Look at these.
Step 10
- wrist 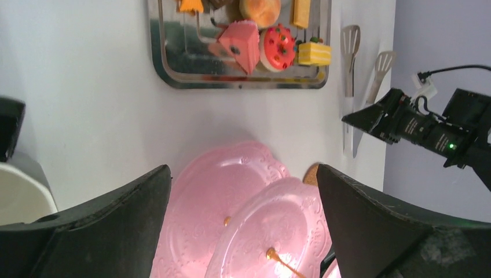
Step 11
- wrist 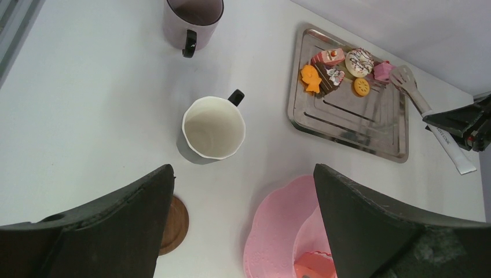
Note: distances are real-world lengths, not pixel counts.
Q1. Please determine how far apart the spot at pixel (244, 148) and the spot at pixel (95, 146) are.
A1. 9.2 inches.

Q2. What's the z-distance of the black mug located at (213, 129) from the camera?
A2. 15.9 inches.

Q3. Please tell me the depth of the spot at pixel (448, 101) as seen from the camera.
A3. 28.8 inches.

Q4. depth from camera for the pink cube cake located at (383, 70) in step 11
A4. 24.0 inches.

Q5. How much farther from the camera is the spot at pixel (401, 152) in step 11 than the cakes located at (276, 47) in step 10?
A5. 9.0 inches.

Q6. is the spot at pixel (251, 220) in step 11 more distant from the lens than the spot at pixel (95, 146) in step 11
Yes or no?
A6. Yes.

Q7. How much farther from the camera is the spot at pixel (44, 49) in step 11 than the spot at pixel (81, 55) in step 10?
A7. 4.4 inches.

